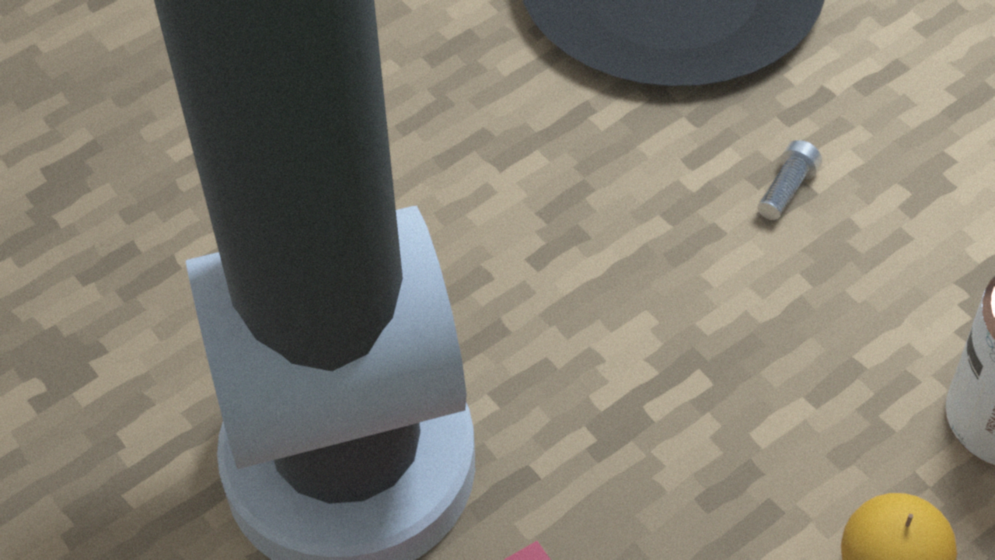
Query: What's the z-distance of point (773, 346) from the camera? Roughly is fine.
Result: 102 cm
Query: Compute the depth of the bolt at (790, 177) in camera coordinates. Roughly is fine.
Result: 107 cm
Query: Who's closer to the camera, point (378, 473) or point (718, 141)?
Result: point (378, 473)
Query: What's the camera depth reading for point (518, 94)? Roughly is fine.
Result: 114 cm
Query: What's the distance to point (452, 350) from the camera position? Roughly is fine.
Result: 82 cm
Query: Camera distance of point (171, 212)? Roughly is fine.
Result: 109 cm
Query: Please estimate how far the bolt at (790, 177) lies from point (452, 350). Roughly is fine.
Result: 34 cm
